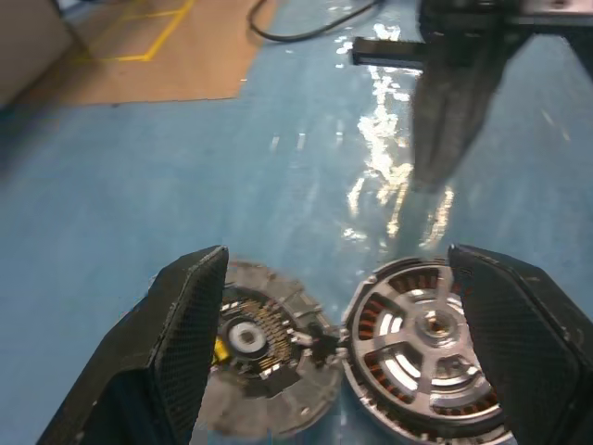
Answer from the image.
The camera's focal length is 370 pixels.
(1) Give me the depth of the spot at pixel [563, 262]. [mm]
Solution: 225 millimetres.
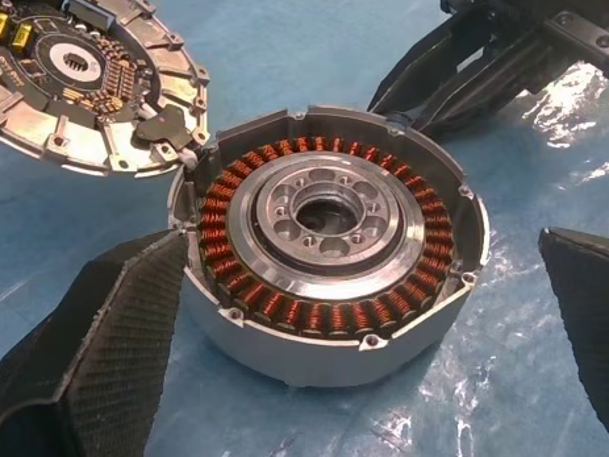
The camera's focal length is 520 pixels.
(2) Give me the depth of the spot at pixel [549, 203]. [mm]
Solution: 209 millimetres.
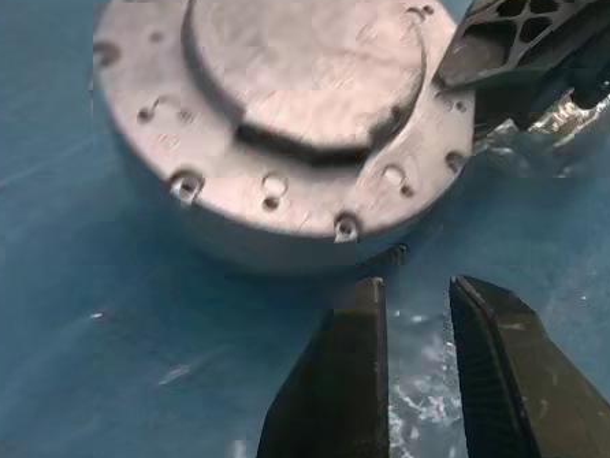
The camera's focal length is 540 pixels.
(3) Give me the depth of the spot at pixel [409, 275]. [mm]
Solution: 169 millimetres.
